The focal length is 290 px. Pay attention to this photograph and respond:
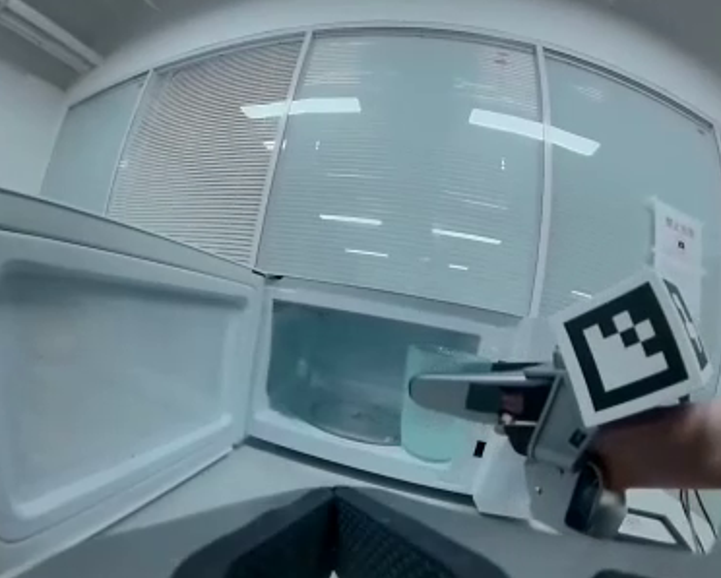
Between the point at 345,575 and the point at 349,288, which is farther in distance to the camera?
the point at 349,288

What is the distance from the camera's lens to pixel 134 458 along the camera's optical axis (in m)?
0.185

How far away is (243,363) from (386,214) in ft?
2.932

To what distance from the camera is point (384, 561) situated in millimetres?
63

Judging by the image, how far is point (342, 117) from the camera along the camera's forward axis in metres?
1.214

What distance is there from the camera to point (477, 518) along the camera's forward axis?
28.3cm

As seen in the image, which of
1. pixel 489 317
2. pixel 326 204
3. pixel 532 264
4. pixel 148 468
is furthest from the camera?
pixel 326 204

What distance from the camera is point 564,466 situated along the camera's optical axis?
0.422 ft

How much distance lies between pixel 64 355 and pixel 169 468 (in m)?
0.163

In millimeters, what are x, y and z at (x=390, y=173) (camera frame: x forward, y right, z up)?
(1143, 120, 452)

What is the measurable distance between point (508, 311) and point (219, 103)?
1655 mm

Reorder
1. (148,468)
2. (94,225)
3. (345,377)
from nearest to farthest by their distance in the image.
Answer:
(94,225) → (148,468) → (345,377)

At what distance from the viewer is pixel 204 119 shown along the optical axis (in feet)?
4.411

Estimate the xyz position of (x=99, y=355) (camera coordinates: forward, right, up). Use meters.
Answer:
(0.161, -0.188, -0.041)

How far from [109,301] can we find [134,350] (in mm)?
49

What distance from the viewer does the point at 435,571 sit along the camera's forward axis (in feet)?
0.165

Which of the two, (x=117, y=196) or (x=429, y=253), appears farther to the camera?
(x=117, y=196)

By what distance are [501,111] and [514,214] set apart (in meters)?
0.465

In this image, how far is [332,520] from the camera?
8.3 cm

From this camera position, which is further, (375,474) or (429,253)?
(429,253)

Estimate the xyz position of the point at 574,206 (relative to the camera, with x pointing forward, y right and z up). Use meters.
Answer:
(1.038, 0.833, 0.348)

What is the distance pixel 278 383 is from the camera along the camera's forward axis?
438 mm

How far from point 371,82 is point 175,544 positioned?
62.03 inches
